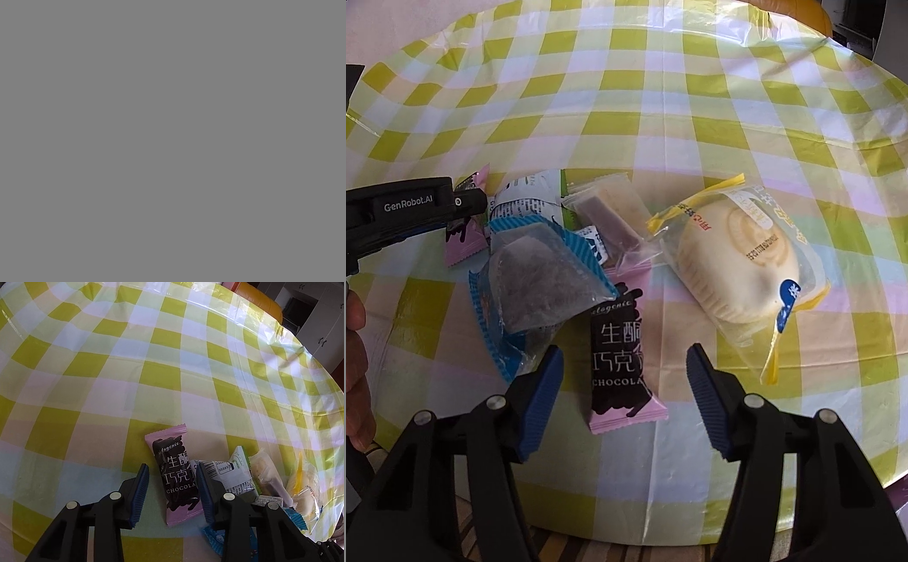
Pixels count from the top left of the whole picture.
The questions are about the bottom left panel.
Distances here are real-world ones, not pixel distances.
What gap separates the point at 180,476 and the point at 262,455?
0.115 meters

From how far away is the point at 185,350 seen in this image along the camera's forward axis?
0.842ft

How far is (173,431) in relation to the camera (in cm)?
13.7

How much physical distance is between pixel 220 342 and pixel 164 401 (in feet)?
0.765

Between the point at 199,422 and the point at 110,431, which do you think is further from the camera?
the point at 199,422

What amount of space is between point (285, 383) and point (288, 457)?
0.231 m

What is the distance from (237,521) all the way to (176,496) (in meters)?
0.059

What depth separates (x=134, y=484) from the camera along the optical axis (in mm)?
86

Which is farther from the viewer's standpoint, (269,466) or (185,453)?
(269,466)

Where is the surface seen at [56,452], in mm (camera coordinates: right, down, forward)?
(-111, 27, 109)

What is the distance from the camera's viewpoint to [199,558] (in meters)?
0.090

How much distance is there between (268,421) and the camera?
224 millimetres

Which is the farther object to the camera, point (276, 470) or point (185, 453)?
point (276, 470)

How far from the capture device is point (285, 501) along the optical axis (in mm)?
112

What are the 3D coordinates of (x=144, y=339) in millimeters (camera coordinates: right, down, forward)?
(-51, -154, 243)

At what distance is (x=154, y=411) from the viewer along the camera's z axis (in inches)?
6.57

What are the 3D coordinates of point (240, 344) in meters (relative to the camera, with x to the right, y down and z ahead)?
(0.174, -0.201, 0.317)

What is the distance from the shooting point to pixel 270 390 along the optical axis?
28.6 cm

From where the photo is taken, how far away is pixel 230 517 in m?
0.058

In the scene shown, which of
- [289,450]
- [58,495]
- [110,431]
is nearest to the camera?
[58,495]

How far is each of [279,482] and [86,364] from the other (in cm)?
29.0

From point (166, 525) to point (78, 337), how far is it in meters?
0.299

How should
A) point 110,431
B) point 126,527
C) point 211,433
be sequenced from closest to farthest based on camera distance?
point 126,527
point 110,431
point 211,433
